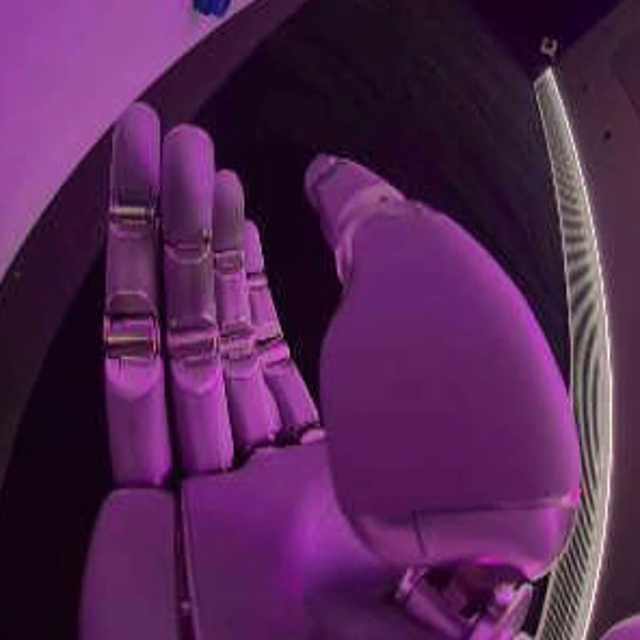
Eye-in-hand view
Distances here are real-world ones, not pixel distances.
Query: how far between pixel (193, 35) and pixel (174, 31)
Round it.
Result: 1 in
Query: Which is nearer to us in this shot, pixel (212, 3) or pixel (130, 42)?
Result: pixel (130, 42)
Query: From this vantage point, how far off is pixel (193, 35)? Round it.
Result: 6 in
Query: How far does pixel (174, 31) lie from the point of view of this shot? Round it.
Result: 5 in
